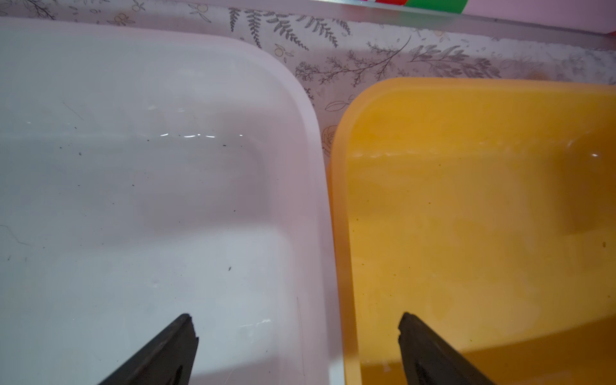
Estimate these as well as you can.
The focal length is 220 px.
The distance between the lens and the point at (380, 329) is 17.3 cm.
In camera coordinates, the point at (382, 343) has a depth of 17.3 cm.
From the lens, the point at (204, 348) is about 15.3 cm away.
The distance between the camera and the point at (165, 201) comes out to 15.9 cm.
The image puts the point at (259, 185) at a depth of 17.1 cm.
